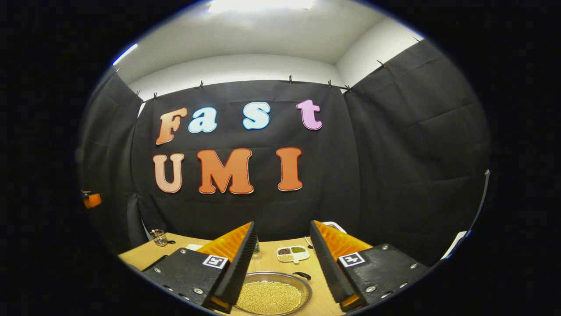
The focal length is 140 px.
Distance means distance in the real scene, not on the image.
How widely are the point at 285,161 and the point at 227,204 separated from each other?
1.556ft

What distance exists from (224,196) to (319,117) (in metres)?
0.91

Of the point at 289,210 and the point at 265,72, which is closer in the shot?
the point at 289,210

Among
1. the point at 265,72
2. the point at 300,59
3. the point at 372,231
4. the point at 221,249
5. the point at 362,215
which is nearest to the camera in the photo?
the point at 221,249

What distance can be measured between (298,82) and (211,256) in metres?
1.30

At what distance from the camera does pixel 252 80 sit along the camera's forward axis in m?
0.97

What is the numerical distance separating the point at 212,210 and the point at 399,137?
1290mm

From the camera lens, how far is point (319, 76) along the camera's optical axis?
1446mm

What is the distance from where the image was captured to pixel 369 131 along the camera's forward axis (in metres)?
0.88

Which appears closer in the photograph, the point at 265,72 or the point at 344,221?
the point at 344,221

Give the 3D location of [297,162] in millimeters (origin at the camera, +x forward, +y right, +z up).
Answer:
(896, 104, -4)

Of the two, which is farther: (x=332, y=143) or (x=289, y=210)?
(x=332, y=143)

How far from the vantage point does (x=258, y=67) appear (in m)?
1.27

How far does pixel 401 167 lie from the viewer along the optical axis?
24.25 inches

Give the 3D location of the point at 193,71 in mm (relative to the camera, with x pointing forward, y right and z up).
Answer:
(1038, -1014, 1184)

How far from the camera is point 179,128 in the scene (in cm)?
80.0

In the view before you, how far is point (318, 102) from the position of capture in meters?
1.01

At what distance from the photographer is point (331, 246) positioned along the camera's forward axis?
0.09 meters

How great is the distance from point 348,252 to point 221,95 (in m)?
1.18

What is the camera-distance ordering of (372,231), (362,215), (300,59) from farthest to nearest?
(300,59) → (362,215) → (372,231)

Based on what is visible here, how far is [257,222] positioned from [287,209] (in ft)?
0.71

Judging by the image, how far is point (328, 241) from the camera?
104 millimetres

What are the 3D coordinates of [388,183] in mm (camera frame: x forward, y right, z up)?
(702, 685, -154)
